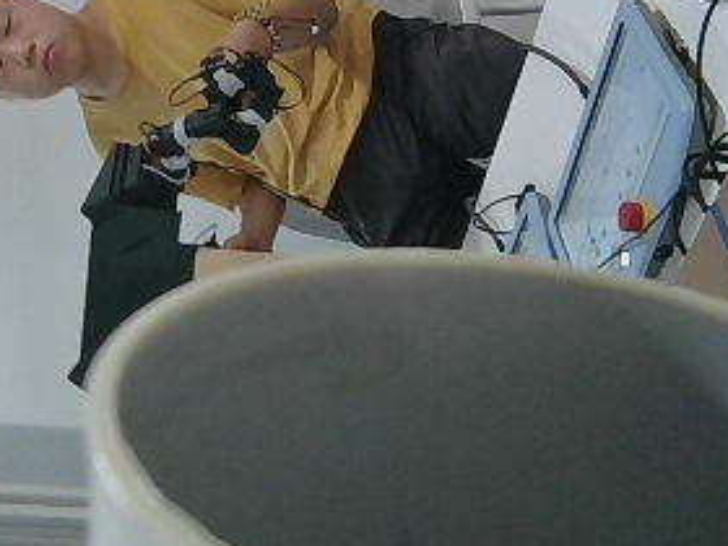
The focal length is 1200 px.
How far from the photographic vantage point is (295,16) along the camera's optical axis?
6.216ft

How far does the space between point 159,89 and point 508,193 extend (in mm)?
711

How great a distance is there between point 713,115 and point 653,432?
3.103 feet

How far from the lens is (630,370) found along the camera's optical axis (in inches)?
5.89

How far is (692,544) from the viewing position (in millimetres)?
150

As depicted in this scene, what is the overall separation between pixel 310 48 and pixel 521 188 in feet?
1.842

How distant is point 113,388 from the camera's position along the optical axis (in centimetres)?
12.3

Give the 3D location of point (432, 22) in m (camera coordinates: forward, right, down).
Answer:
(2.027, 0.118, -0.429)

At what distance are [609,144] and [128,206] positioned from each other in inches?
26.75

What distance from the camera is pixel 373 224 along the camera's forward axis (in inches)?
81.18

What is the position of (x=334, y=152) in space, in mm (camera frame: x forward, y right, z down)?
(2002, -50, -202)

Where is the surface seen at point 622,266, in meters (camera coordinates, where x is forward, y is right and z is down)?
(1.146, 0.244, -0.007)

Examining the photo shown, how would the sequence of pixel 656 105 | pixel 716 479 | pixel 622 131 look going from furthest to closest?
pixel 622 131 > pixel 656 105 > pixel 716 479

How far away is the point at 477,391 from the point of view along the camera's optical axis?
154mm

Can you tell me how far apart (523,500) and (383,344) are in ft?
0.089

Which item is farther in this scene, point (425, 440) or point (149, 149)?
point (149, 149)

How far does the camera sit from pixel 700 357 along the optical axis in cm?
14.5

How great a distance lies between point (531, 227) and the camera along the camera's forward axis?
141.4cm

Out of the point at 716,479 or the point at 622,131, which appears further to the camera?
the point at 622,131

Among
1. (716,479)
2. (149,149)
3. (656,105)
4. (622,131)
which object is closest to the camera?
(716,479)

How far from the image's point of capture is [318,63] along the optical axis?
6.459 ft

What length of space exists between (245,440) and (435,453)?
0.084 ft
